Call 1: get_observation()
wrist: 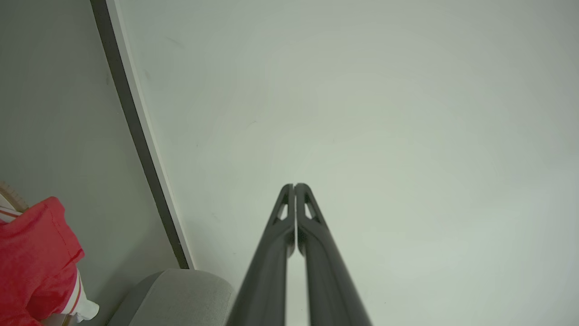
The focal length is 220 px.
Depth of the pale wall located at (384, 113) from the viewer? 615 mm
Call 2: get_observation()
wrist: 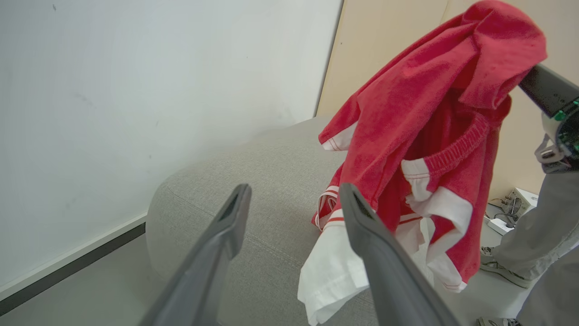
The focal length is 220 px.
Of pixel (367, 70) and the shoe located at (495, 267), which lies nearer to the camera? the shoe located at (495, 267)
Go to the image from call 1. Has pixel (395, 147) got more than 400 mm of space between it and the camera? yes
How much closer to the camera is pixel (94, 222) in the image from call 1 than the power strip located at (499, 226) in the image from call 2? 616 mm
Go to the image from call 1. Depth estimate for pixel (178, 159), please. 703 mm
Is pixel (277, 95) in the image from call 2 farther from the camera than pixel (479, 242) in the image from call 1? yes
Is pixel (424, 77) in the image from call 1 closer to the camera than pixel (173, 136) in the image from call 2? yes
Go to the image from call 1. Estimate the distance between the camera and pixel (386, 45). 535 mm
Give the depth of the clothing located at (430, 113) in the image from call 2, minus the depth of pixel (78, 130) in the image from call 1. -325 mm
